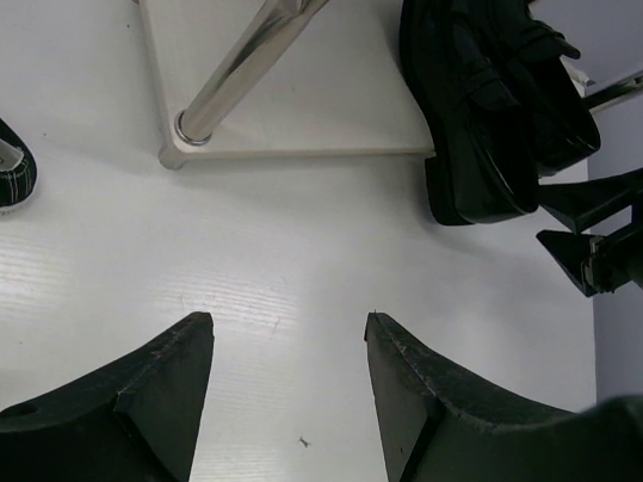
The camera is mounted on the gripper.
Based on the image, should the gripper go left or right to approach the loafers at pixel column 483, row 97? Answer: right
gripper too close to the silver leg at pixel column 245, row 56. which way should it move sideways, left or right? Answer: right
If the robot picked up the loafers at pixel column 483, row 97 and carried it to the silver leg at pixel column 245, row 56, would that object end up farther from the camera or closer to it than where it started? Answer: closer
